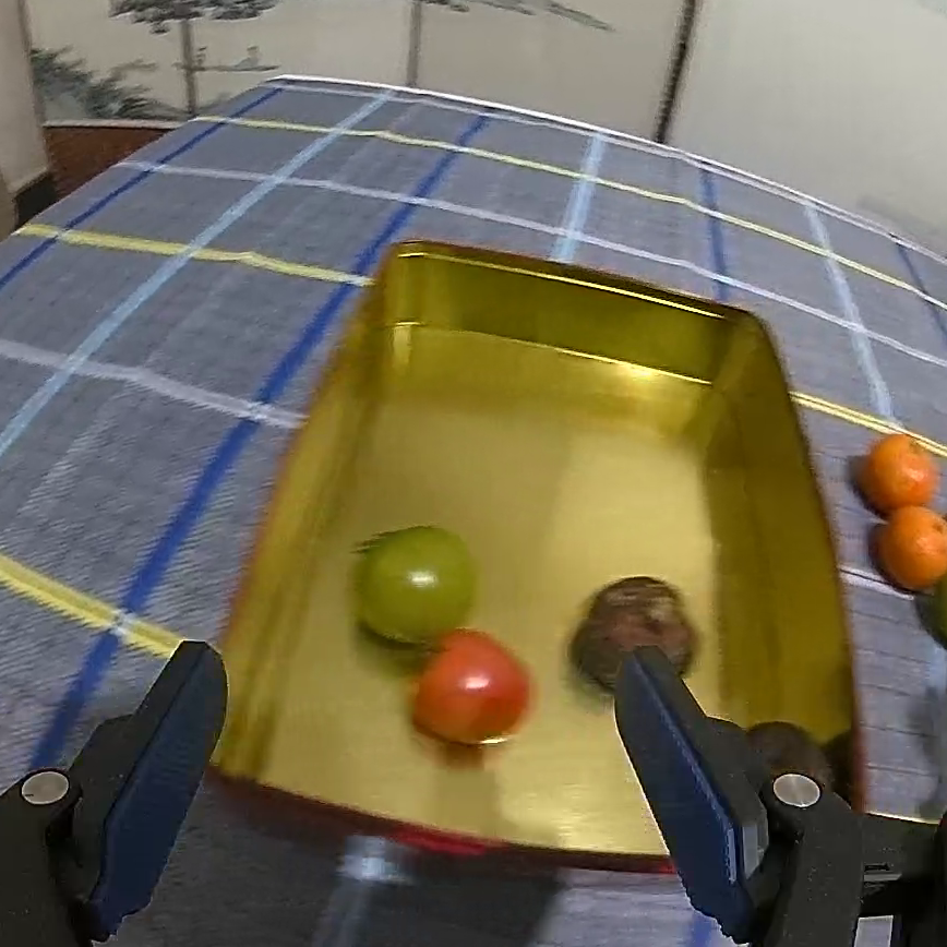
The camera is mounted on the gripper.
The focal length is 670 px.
which way does the red tomato seen at 470,688 move in the image to get to the gold tin seen at 530,332, up or down? Answer: up
To reach where the green tomato seen at 418,583 sits, must the gold tin seen at 530,332 move closer to the camera or farther from the camera? Answer: closer
Does the green tomato seen at 418,583 measure under 2 centimeters across? True or false? Answer: false
Hey, can you tell me whether the gold tin seen at 530,332 is closer to the camera or farther from it than the red tomato seen at 470,688? Answer: farther
Which vertical direction in the frame gets the gold tin seen at 530,332 over to the green tomato seen at 418,583? Answer: down
